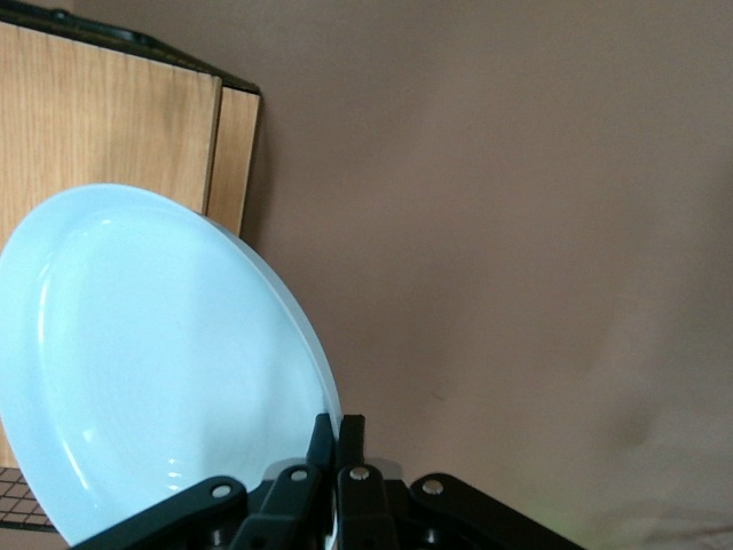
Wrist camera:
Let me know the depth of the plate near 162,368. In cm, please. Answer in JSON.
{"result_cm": 16.2}

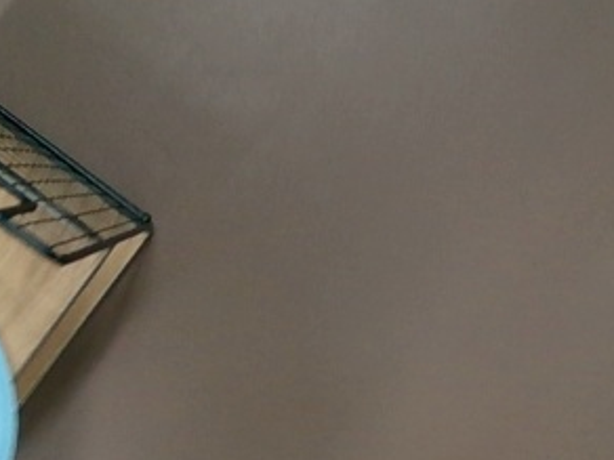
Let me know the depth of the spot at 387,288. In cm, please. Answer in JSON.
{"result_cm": 58.9}

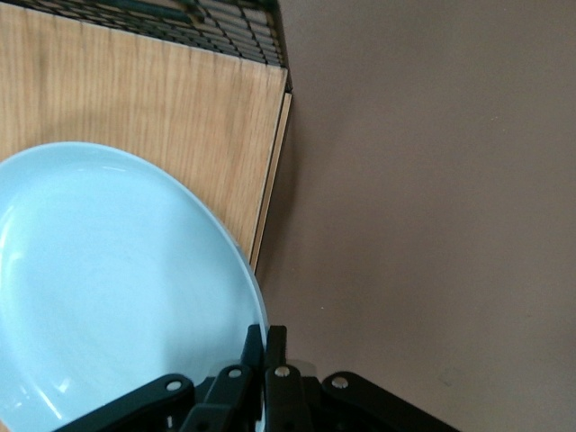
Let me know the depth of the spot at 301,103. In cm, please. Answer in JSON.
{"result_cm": 33.1}

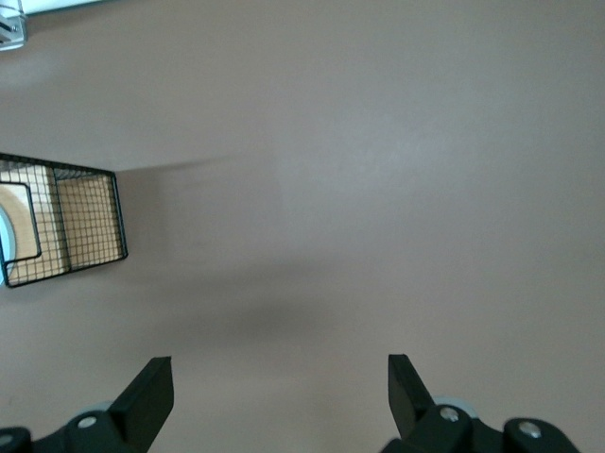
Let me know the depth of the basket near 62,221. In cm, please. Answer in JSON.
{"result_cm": 52.2}

